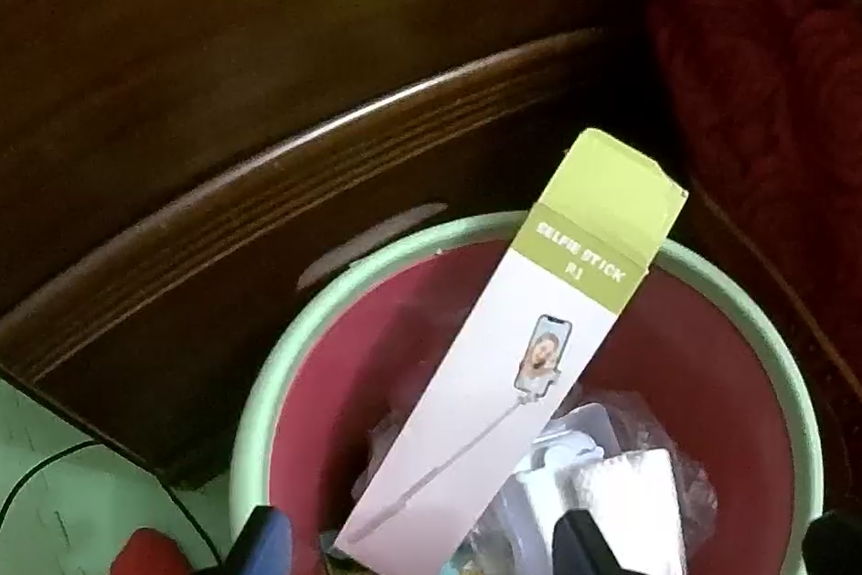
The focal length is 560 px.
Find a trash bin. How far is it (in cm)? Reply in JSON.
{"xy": [803, 409], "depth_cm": 20.8}
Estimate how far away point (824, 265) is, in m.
0.265
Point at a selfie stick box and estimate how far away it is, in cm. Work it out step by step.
Position in the image: (515, 372)
Edge pixels: (458, 333), (565, 397)
Span in pixels = sqrt((565 - 458)**2 + (397 - 333)**2) = 125 px
True span ~ 5.2 cm
Depth = focal length * true span / span in pixels = 560 * 5.2 / 125 = 23.3 cm
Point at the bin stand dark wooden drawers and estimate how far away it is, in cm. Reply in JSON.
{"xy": [167, 52], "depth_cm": 14.0}
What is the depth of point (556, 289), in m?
0.212
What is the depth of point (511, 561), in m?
0.275
